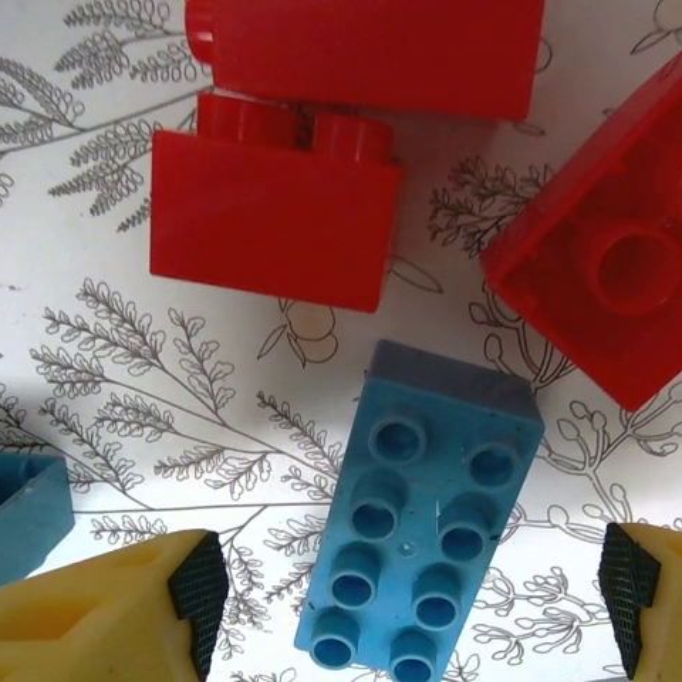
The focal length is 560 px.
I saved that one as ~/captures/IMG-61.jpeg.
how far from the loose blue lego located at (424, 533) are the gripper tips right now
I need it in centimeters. Roughly 1.1cm.
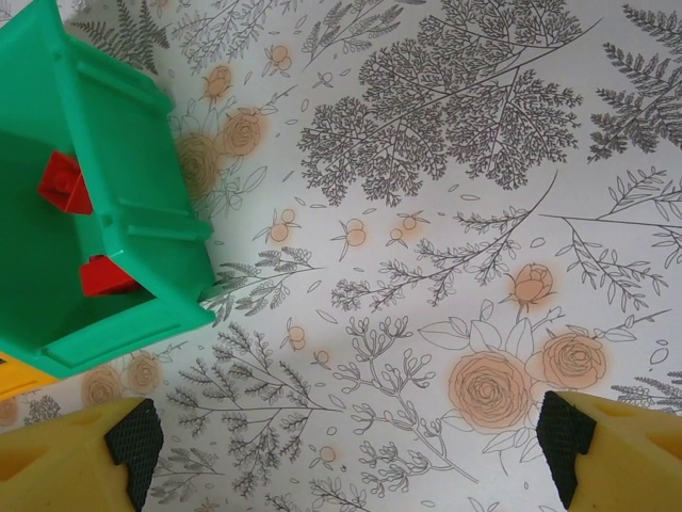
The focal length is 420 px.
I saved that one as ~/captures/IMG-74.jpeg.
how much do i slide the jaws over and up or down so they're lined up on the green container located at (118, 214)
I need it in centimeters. Left: 10.4cm / up: 0.9cm.
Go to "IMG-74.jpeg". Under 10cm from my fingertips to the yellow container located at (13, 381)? Nope.
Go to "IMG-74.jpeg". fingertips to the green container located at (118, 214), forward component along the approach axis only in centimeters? Roughly 11.2cm.
